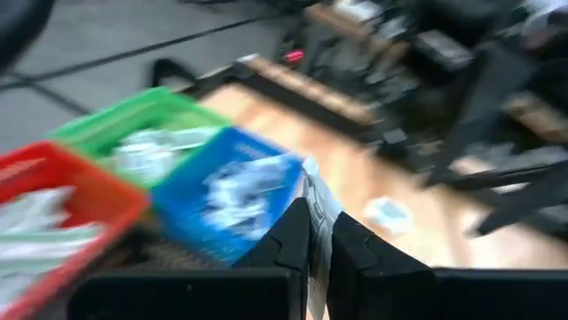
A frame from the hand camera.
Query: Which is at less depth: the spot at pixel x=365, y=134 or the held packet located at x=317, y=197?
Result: Going with the held packet located at x=317, y=197.
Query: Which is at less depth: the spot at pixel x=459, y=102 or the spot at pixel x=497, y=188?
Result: Going with the spot at pixel x=459, y=102.
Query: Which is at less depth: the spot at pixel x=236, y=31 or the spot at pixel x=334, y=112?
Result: Going with the spot at pixel x=334, y=112.
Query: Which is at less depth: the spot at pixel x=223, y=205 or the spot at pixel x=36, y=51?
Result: Going with the spot at pixel x=223, y=205.
